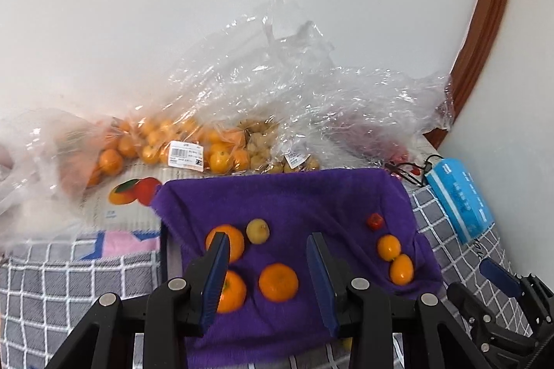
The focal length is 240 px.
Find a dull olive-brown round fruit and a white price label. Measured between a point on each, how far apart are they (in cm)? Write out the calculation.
Dull olive-brown round fruit: at (257, 231), depth ~ 26.2 cm
White price label: at (184, 155), depth ~ 31.7 cm
Difference across the image ~ 13.9 cm
Depth difference = 31.7 - 26.2 = 5.5 cm
Distance = sqrt(difference across the image**2 + depth difference**2) = sqrt(13.9**2 + 5.5**2) = 14.9 cm
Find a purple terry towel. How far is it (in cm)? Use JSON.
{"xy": [333, 203], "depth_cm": 32.0}
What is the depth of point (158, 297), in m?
0.07
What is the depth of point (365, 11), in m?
0.31
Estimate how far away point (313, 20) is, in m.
0.31
